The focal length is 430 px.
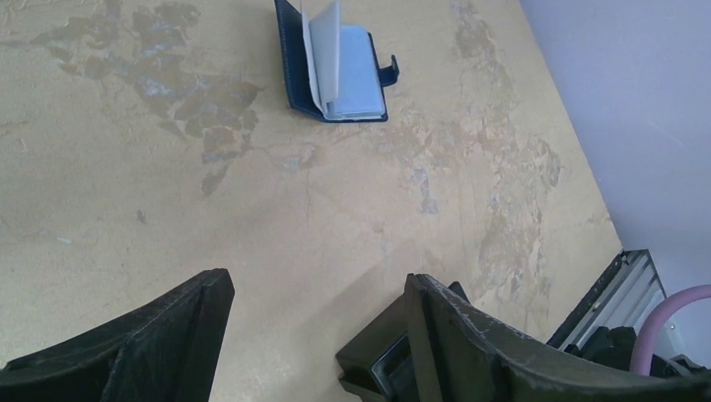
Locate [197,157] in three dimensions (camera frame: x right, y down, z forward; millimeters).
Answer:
(-135, -37, 359)

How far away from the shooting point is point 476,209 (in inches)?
21.22

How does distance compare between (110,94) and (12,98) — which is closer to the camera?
(12,98)

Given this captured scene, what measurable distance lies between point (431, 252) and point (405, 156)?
113 millimetres

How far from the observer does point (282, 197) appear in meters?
0.40

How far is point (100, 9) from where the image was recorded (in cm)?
33.6

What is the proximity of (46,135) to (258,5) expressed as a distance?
227 mm

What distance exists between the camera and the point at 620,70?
2.158 ft

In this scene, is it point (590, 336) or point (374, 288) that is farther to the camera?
point (590, 336)

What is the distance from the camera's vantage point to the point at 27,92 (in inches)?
11.75

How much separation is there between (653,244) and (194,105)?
2.495ft

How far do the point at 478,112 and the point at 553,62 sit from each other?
252mm

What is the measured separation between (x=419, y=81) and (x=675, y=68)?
1.248 ft

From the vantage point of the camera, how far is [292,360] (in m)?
0.38

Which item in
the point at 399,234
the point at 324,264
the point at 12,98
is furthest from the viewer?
the point at 399,234

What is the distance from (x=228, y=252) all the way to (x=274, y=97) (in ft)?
0.51

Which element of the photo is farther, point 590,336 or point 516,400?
point 590,336

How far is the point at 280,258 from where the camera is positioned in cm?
38.5

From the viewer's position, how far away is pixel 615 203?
750mm

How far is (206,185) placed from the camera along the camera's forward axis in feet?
1.18

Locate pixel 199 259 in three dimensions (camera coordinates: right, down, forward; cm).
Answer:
(-12.9, 4.9, 34.6)

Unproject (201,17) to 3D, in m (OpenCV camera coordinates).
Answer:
(-0.140, -0.167, 0.383)

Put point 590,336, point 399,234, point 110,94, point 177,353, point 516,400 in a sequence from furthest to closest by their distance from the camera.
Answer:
1. point 590,336
2. point 399,234
3. point 110,94
4. point 177,353
5. point 516,400
